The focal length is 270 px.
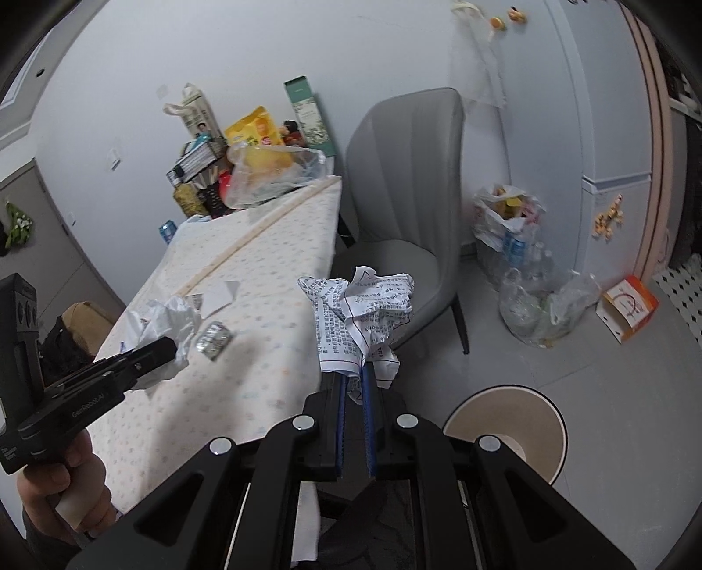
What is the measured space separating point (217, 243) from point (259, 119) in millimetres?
459

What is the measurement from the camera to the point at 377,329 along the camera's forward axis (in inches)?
5.02

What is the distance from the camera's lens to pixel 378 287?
14.0 centimetres

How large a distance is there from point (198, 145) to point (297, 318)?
39.18 inches

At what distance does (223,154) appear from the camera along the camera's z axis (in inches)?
35.47

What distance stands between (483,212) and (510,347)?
542 millimetres

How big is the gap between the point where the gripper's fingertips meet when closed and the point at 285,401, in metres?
0.111

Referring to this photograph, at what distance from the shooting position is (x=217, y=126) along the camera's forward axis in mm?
870

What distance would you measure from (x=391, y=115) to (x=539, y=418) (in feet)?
2.825

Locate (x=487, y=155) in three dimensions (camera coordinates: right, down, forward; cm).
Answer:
(59.9, -64.1, 95.3)

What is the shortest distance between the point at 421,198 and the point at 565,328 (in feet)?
2.296

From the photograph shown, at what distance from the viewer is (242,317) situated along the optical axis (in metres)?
0.317

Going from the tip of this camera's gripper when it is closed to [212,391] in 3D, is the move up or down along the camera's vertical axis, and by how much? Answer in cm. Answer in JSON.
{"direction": "down", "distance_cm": 5.7}

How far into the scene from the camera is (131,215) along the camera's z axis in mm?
1102

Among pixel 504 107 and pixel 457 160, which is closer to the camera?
pixel 457 160

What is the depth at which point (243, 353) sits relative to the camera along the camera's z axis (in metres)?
0.266

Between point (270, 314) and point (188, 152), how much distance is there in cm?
100.8

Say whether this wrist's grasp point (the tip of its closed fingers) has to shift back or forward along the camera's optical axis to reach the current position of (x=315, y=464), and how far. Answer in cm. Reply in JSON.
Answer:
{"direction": "back", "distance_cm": 6.5}

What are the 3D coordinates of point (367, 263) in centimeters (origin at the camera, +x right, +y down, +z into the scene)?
(4.9, -11.7, 83.5)

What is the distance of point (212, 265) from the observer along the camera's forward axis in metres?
0.478

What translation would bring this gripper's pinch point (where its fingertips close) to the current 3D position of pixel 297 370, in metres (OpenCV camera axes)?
(-0.050, 0.027, 0.108)

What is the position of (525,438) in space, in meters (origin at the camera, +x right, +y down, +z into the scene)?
(0.398, 0.314, 0.460)

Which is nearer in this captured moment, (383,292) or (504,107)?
(383,292)

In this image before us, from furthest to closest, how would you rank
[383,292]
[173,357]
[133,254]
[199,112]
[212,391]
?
[133,254] → [199,112] → [212,391] → [173,357] → [383,292]

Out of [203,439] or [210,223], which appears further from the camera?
[210,223]

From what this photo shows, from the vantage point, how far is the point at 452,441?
0.072m

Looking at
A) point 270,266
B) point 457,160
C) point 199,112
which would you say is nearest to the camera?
point 270,266
